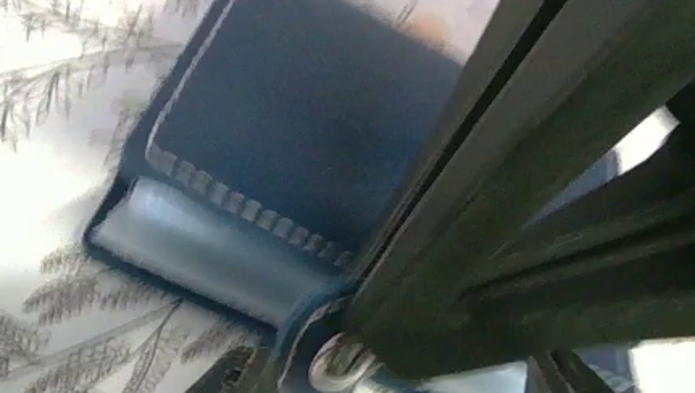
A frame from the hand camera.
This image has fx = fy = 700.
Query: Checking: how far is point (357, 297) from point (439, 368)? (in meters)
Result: 0.016 meters
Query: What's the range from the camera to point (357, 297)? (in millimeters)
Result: 104 millimeters
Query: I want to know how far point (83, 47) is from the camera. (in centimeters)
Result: 15.2 centimeters
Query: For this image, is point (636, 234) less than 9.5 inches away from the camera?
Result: yes
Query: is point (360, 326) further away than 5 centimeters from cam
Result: yes
